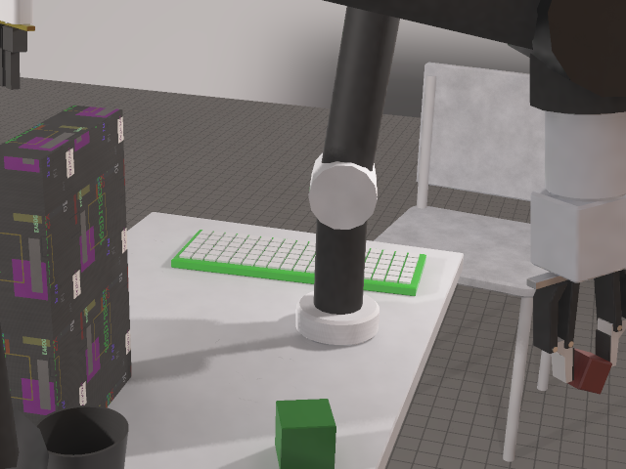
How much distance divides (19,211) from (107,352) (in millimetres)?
236

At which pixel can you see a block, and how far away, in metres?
[590, 371], 0.766 metres

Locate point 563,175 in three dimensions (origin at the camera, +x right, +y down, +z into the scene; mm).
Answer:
(174, -41, 709)

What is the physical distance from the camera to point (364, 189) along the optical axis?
3.959 ft

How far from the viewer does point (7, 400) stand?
0.704 metres

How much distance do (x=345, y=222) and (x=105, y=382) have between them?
338mm

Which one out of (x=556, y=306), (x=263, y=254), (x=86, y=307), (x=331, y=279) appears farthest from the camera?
(x=263, y=254)

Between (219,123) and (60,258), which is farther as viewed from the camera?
(219,123)

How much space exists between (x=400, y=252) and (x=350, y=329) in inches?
11.50

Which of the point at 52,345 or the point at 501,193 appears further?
the point at 501,193

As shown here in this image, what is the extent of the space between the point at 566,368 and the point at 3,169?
514 millimetres

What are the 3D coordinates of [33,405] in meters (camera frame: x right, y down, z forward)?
(-0.272, 0.166, 0.996)

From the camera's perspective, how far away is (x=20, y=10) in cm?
116.6

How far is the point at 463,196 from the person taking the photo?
4289 millimetres

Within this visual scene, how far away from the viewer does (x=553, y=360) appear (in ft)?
2.526

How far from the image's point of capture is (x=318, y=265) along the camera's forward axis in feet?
4.182

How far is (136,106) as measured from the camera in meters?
5.542

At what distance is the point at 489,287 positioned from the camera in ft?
7.605

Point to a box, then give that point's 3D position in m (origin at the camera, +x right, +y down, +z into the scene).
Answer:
[65,262], at (-0.236, 0.027, 0.972)
